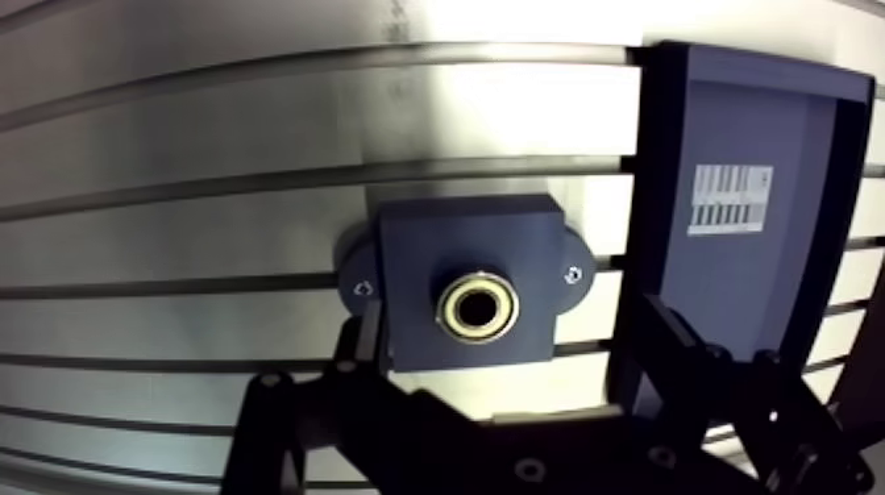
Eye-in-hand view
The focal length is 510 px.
Input: Give the depth of the bearing located at column 478, row 304 relative to the camera.
Output: around 211 millimeters
Input: If you measured the dark blue housing located at column 411, row 263 with a tape, what would you get along its longest side?
Output: around 118 millimeters
Input: How wide does the dark blue housing located at column 411, row 263 measure?
Output: around 78 millimeters
Input: What is the distance between the camera and the slotted table located at column 198, row 199?
Output: around 215 millimeters
